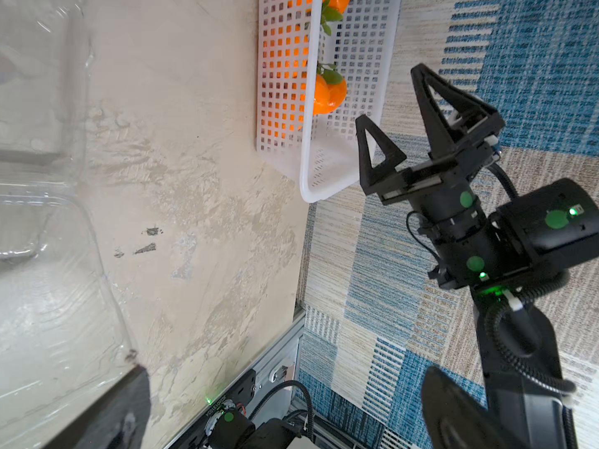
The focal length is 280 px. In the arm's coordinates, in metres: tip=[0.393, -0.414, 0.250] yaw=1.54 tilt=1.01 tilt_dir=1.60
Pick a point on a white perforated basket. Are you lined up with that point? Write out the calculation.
White perforated basket: at (299, 156)
Spot straight below the gripper: (29, 223)
Offset right in the picture ≈ 0.229 m
Offset up in the picture ≈ 0.017 m
Picture right, in the arm's axes = (cos(yaw), sin(yaw)) = (cos(1.54), sin(1.54)) = (0.031, 1.000)
Picture up, in the arm's axes = (-sin(yaw), cos(yaw)) = (-1.000, 0.031)
Move = offset right * picture right + offset up * picture up = 0.229 * (0.031, 1.000) + 0.017 * (-1.000, 0.031) = (-0.010, 0.230) m
Goal = tip + move = (0.393, -0.414) + (-0.010, 0.230) = (0.383, -0.184) m
Distance to move = sqrt((-0.010)^2 + 0.230^2) = 0.230 m
Lined up (within 0.02 m)? 0.230 >= 0.02, so no
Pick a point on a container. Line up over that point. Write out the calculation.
Container: at (17, 346)
Spot straight below the gripper: (29, 223)
Offset right in the picture ≈ -0.033 m
Offset up in the picture ≈ -0.088 m
Picture right, in the arm's axes = (cos(yaw), sin(yaw)) = (cos(1.54), sin(1.54)) = (0.031, 1.000)
Picture up, in the arm's axes = (-sin(yaw), cos(yaw)) = (-1.000, 0.031)
Move = offset right * picture right + offset up * picture up = -0.033 * (0.031, 1.000) + (-0.088) * (-1.000, 0.031) = (0.087, -0.036) m
Goal = tip + move = (0.393, -0.414) + (0.087, -0.036) = (0.480, -0.450) m
Distance to move = sqrt(0.087^2 + (-0.036)^2) = 0.094 m
Lined up before moving (within 0.02 m)? 0.094 >= 0.02, so no
